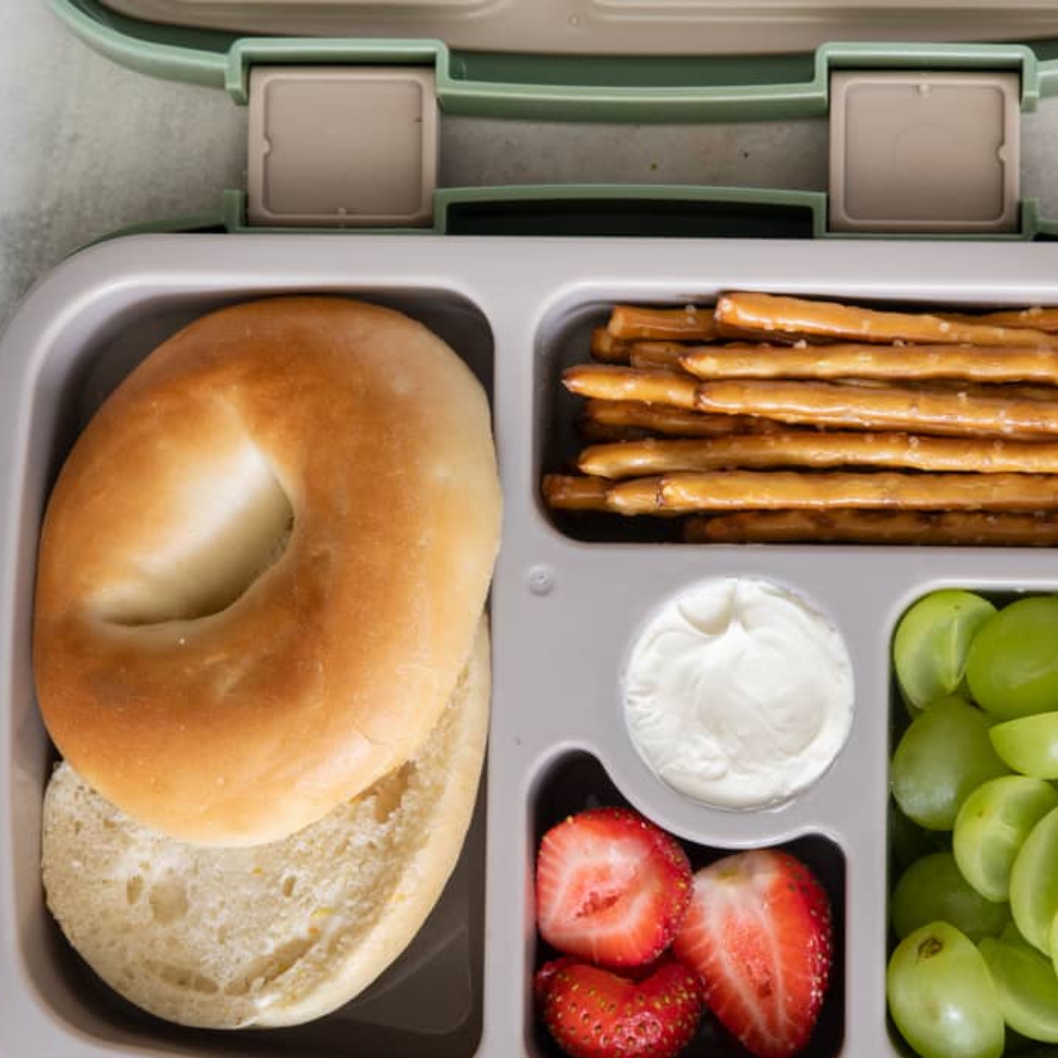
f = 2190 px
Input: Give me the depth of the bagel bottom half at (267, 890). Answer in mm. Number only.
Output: 353
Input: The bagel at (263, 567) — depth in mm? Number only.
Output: 361
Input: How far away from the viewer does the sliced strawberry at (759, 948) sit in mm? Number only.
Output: 355
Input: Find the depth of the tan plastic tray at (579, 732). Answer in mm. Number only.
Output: 353
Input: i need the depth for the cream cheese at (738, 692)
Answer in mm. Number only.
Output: 353
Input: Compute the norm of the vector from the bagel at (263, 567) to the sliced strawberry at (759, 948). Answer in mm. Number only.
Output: 102
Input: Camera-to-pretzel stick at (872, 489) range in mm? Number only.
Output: 356
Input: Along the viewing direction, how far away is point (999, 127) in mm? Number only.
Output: 370
